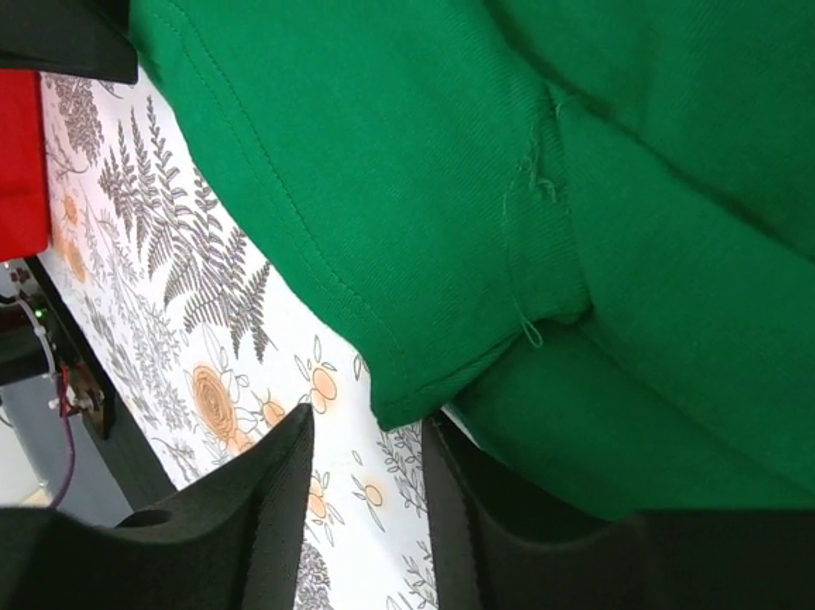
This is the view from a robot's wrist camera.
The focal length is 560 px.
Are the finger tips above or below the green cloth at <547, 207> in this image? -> The finger tips appear below the green cloth at <547, 207> in the image.
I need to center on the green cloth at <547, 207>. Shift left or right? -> Confirmed: right.
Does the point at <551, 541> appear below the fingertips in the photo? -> Yes.
